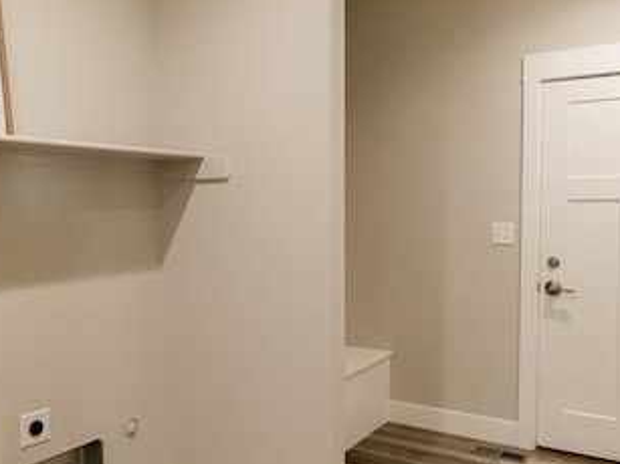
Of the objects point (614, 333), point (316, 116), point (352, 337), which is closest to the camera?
point (316, 116)

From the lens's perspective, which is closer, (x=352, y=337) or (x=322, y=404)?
(x=322, y=404)

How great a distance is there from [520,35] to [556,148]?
2.05 ft

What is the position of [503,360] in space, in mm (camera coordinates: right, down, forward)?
(1056, 705, 3352)

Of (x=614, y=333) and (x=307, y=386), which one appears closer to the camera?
(x=307, y=386)

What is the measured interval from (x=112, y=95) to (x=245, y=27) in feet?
1.95

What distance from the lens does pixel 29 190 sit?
6.88 feet

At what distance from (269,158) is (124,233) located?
26.6 inches

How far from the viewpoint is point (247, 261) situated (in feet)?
7.88

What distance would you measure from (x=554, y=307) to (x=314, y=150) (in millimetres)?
1748

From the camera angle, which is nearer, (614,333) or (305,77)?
(305,77)

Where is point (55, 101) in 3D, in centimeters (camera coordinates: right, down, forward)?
(-92, -47, 220)

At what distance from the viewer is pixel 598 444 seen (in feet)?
10.3

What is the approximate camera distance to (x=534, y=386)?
10.7 ft

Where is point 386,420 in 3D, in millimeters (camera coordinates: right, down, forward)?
(461, 1148, 3686)

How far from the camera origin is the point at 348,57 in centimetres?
380

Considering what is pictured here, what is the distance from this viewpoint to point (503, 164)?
3322 mm

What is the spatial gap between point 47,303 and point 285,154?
1.02 m

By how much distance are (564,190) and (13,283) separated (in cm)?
261

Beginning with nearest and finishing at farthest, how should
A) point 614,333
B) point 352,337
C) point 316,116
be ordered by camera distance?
point 316,116 < point 614,333 < point 352,337

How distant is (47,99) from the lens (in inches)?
85.6

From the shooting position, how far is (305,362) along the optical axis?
2.28 meters

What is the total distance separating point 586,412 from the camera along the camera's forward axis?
3165 millimetres
